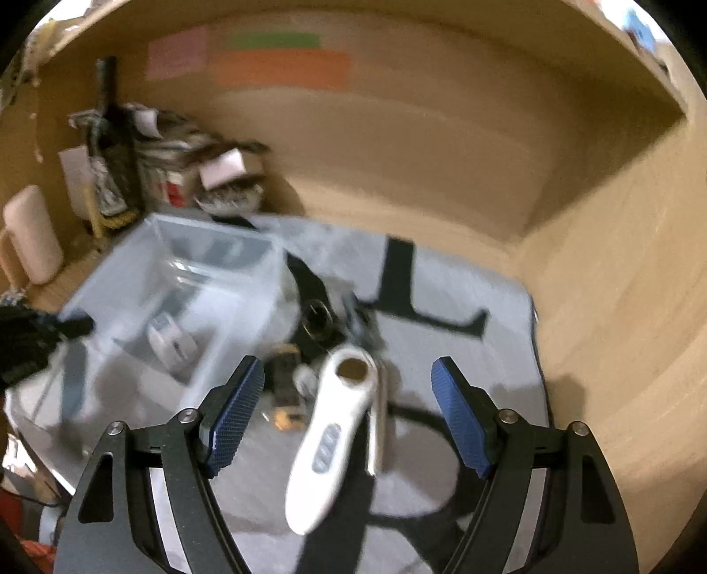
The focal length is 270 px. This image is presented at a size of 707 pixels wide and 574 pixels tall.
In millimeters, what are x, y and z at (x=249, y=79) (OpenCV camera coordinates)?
(-143, -317, 295)

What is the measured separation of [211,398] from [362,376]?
0.139 metres

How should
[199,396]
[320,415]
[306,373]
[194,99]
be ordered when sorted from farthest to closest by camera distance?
[194,99], [306,373], [320,415], [199,396]

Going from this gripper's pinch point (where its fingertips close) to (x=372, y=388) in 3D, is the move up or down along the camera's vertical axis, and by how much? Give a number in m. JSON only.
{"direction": "down", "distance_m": 0.036}

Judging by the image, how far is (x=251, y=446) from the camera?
177 mm

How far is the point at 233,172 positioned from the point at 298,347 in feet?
0.842

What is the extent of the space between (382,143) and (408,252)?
0.528ft

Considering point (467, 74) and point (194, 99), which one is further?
point (194, 99)

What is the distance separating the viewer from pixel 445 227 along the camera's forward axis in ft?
1.324

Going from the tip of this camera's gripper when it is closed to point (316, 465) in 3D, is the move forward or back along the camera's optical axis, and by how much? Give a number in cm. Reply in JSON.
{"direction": "forward", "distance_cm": 3.2}

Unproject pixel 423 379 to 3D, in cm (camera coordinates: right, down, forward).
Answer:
(7.4, 8.2, 24.5)

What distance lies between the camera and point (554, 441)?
5.6 cm

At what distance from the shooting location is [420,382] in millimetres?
242

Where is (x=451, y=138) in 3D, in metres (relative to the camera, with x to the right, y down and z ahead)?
(0.146, -0.213, 0.313)

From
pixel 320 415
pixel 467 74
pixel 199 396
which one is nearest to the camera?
pixel 199 396

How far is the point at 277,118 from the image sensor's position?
1.105 feet

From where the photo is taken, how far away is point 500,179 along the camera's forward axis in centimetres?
33.0

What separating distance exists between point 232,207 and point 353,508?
1.216 ft

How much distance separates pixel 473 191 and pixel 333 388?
0.338 meters

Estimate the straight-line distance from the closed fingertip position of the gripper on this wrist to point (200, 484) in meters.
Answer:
0.091

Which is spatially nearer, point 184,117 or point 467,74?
point 467,74

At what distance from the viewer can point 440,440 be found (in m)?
0.200

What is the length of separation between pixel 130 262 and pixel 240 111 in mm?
283

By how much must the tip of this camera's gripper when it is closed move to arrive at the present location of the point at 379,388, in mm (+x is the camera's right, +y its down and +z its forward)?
(28, 45, 92)

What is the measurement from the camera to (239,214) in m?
0.358

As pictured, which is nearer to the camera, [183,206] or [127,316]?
[127,316]

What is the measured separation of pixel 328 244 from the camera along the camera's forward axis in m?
0.360
